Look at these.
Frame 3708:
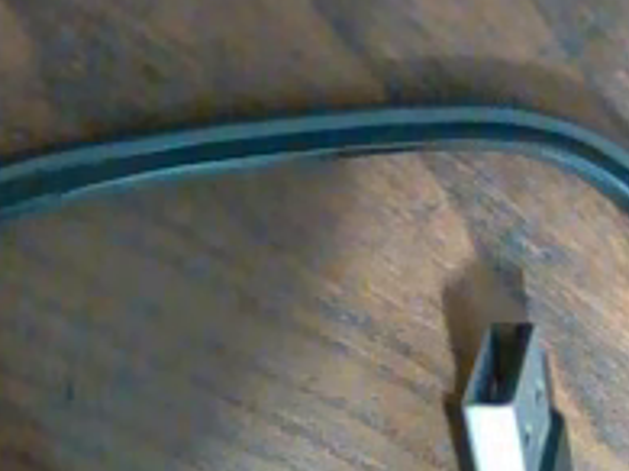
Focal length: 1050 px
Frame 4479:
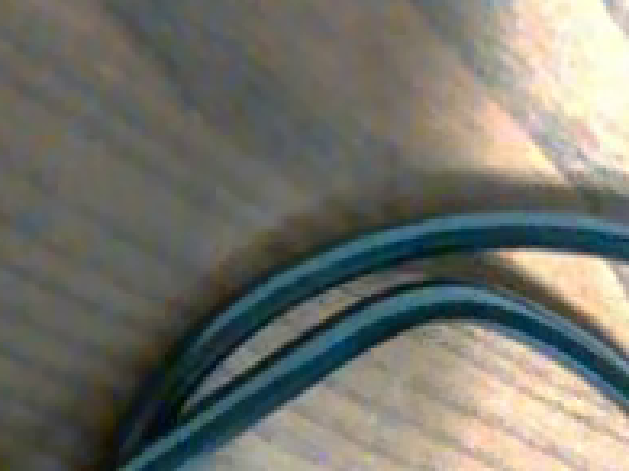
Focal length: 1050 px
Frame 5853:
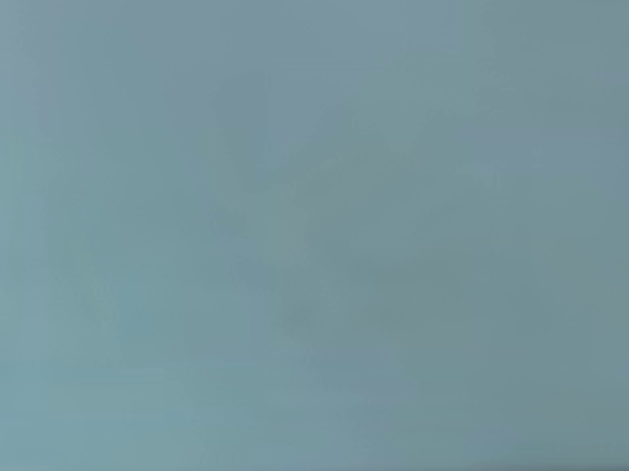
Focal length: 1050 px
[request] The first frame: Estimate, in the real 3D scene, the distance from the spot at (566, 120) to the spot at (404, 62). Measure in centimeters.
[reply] 1.9 centimeters
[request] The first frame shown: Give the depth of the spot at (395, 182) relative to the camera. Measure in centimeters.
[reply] 9.5 centimeters
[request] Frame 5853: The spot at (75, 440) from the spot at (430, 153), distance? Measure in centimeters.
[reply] 28.8 centimeters
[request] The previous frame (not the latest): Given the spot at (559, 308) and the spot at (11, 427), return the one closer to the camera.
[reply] the spot at (11, 427)
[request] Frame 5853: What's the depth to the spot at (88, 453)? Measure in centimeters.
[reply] 65.8 centimeters
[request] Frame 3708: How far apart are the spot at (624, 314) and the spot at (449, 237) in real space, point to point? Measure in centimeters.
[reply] 2.7 centimeters
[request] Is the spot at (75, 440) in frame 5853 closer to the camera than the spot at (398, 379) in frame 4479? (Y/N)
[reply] N
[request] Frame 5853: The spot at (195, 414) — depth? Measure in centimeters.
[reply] 67.8 centimeters
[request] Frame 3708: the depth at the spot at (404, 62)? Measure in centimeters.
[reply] 9.0 centimeters
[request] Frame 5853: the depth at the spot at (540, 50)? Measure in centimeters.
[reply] 70.6 centimeters
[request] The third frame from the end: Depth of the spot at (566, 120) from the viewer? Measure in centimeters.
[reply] 10.2 centimeters
